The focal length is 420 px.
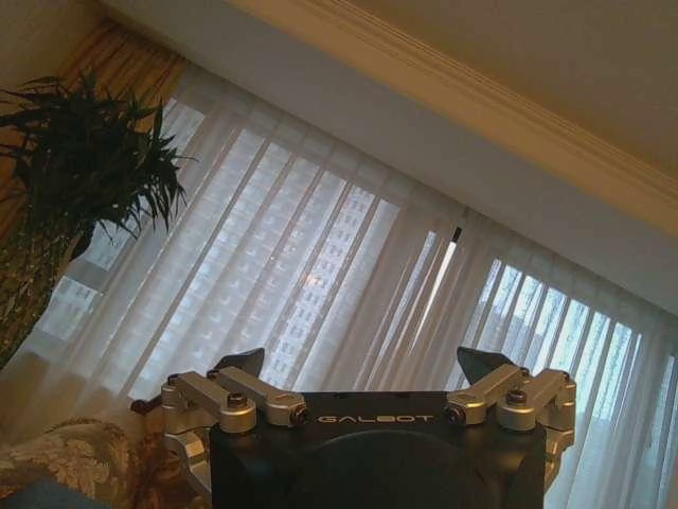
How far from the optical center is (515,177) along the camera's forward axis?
6.255 feet

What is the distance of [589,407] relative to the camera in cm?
251.1

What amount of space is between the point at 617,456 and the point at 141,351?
2831 millimetres

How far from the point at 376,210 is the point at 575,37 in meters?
1.351

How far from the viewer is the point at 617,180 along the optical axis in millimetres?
1773

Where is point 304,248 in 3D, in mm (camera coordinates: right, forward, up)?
(-206, 2429, 60)

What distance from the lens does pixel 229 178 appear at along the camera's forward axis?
7.974 feet

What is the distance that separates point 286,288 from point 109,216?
100.8 cm

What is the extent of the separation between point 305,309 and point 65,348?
1.271 metres

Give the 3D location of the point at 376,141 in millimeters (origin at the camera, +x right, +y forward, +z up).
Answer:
(192, 2168, 613)

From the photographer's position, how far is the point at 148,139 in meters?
1.557

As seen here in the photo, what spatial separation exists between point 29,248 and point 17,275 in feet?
0.332

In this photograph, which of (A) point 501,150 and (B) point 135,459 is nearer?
(B) point 135,459

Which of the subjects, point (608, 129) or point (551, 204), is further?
point (551, 204)

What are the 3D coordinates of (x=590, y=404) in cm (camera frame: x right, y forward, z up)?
(153.6, 251.7, -89.2)

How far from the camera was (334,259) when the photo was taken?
2.446m

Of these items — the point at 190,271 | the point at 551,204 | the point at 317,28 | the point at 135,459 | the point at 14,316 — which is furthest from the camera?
the point at 190,271

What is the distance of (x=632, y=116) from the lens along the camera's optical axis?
1.600 meters

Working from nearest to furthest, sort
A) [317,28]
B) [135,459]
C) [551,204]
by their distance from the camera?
[135,459], [317,28], [551,204]

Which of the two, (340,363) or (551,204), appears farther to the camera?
(340,363)

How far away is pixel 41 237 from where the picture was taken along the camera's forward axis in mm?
1521

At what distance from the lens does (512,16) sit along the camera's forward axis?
146.5 centimetres

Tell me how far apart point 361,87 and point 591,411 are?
7.627ft
